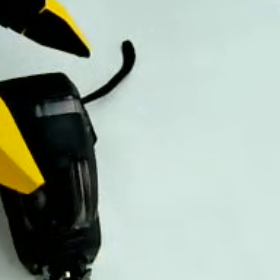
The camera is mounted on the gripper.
camera depth of the black tape measure at x=53, y=172:
12.5 centimeters.
the spot at pixel x=83, y=89 depth value:
26.6 centimeters.
depth to the spot at pixel x=238, y=66:
33.1 centimeters.
the spot at pixel x=260, y=104 depth:
29.1 centimeters.
the spot at pixel x=223, y=137 behind the spot at pixel x=131, y=174 (depth):
3.7 centimeters.
